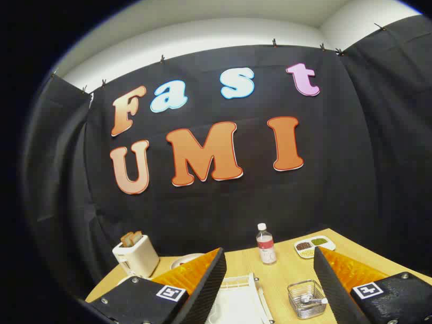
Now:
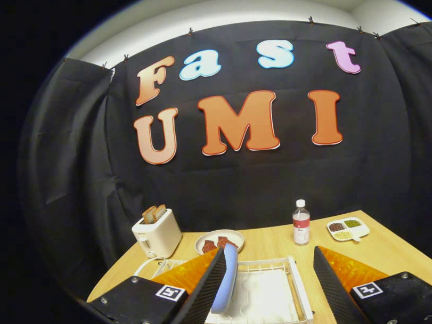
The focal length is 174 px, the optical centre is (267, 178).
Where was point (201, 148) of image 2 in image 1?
[170, 179]
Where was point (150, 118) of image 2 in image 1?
[124, 149]
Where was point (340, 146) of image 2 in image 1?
[301, 170]
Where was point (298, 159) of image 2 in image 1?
[261, 185]
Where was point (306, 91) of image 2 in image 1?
[266, 119]
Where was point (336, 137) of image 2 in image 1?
[297, 162]
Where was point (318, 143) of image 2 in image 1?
[279, 169]
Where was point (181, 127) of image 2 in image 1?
[152, 159]
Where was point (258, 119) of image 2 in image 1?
[221, 150]
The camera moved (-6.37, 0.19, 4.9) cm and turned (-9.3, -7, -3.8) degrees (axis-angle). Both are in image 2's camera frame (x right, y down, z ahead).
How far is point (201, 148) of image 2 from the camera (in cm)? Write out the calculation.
Match in image 1: (170, 179)
Lens distortion: too large to triangulate
Depth ≈ 72.1 cm
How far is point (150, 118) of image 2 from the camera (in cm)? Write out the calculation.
Match in image 1: (124, 149)
Lens distortion: too large to triangulate
Depth ≈ 66.6 cm
